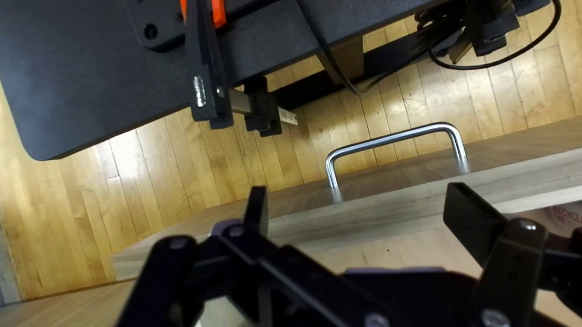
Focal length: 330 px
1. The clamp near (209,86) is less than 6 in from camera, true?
no
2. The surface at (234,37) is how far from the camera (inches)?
about 9.8 in
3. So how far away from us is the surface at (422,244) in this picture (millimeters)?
about 309 mm
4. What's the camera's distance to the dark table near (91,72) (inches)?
about 10.8 in
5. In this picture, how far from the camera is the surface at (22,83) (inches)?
about 11.3 in
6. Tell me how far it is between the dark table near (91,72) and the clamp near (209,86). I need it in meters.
about 0.129 m
